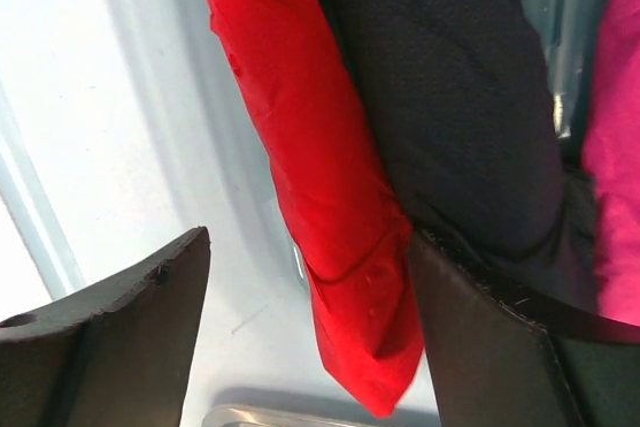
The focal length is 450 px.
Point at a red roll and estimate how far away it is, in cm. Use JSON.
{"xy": [307, 160], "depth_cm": 12.7}
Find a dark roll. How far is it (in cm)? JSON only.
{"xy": [433, 79], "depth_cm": 11.1}
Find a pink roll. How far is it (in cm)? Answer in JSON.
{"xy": [634, 114], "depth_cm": 10.2}
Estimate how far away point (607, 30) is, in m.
0.11
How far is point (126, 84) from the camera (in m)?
0.18
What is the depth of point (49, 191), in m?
0.22
